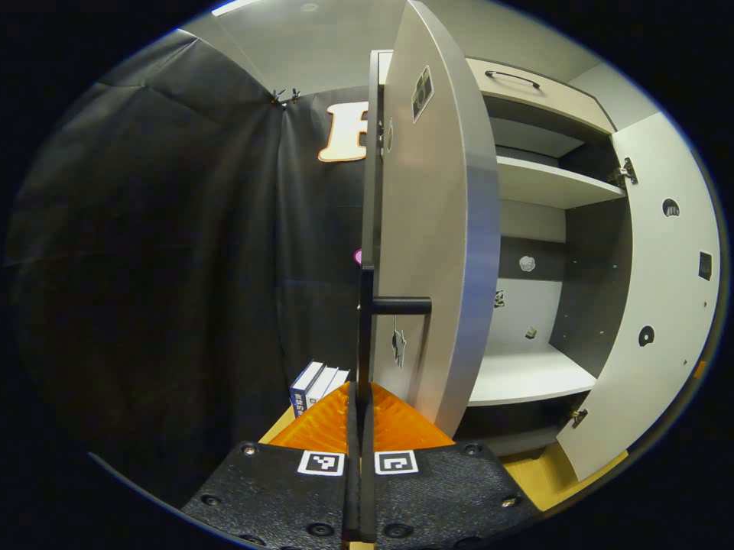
Ranking the spot at <307, 362> and the spot at <336, 440> by depth, the farther comes out as the spot at <307, 362>.
The range from the camera to the spot at <355, 430> is 0.080 m.
The distance between the lens and the spot at <374, 163> is 0.307 m.
Of the spot at <179, 171> and the spot at <296, 113>, the lower depth value goes to the spot at <179, 171>.
The range from the camera to the spot at <476, 432> is 0.457 m.
The 3D distance between the spot at <179, 171> and the spot at <355, 430> comes to 0.654 m.
A string stretched from the spot at <307, 362> to the spot at <296, 113> would measure 1.144 m.
